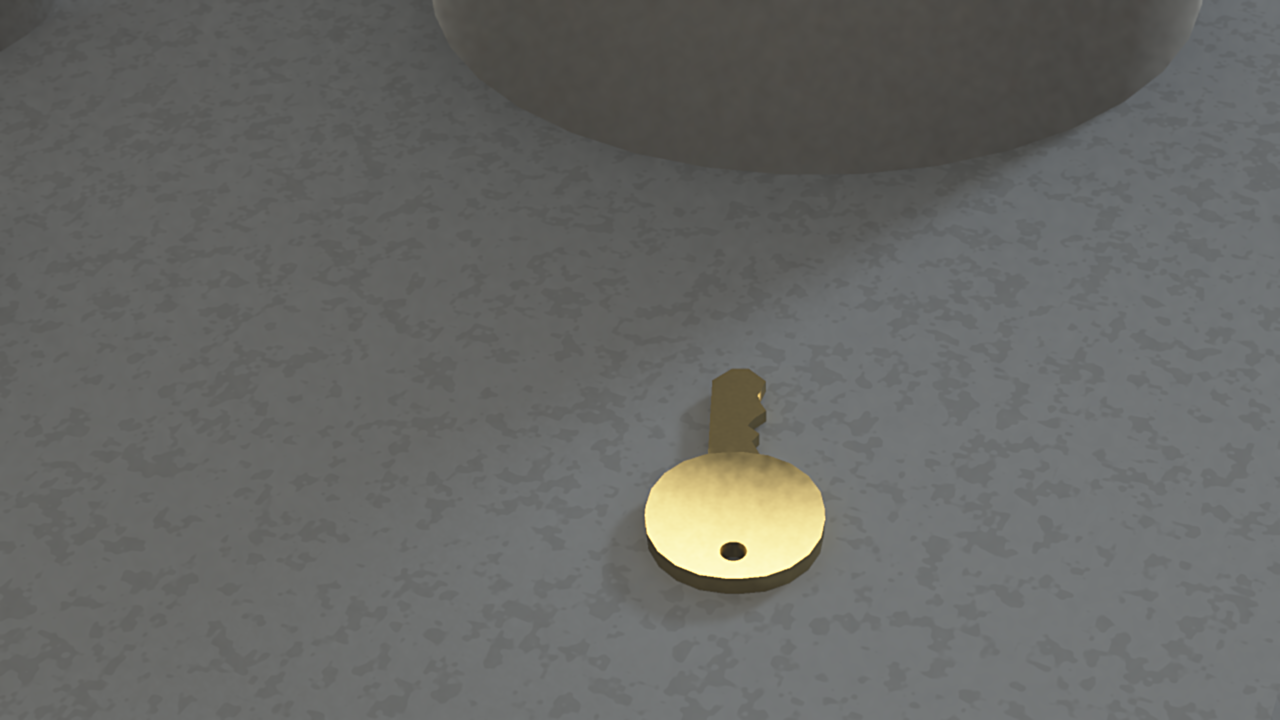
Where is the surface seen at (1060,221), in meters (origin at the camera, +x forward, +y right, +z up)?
(0.331, 0.074, 0.024)

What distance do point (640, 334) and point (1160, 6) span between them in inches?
4.85

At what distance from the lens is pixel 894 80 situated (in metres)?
0.332

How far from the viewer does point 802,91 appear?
1.092 ft

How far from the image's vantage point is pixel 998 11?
0.327 meters

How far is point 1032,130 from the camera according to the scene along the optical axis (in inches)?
13.70

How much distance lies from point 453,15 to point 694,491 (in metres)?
0.140

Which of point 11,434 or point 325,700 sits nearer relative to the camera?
point 325,700

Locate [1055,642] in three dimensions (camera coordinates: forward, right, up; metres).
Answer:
(0.256, 0.057, -0.039)

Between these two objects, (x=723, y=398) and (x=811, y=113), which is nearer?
(x=723, y=398)

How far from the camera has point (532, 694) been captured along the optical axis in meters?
0.253

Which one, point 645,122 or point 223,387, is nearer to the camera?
point 223,387

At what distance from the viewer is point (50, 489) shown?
28.7 cm

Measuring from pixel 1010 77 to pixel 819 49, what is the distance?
37 mm

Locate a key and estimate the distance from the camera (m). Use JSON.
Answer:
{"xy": [735, 504], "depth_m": 0.274}

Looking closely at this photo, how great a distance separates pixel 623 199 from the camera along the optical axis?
1.119 feet

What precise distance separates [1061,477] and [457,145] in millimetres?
137

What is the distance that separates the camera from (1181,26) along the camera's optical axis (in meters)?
0.367
